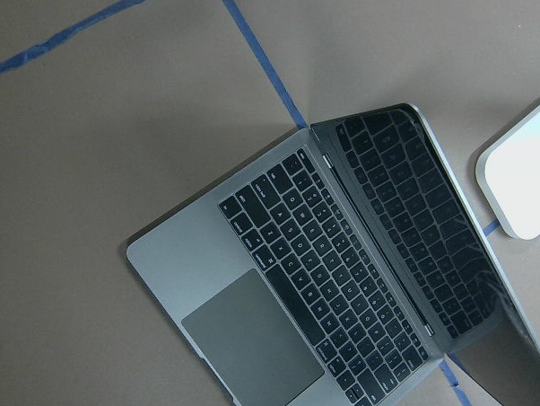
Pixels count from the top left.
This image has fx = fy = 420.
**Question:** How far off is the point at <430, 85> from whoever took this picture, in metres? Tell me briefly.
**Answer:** 0.459 metres, roughly.

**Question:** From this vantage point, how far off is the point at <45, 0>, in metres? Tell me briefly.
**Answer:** Looks like 0.347 metres.

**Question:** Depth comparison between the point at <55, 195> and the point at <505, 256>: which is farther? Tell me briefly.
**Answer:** Probably the point at <505, 256>.

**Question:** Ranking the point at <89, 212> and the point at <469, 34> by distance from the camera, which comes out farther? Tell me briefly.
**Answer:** The point at <469, 34> is further.

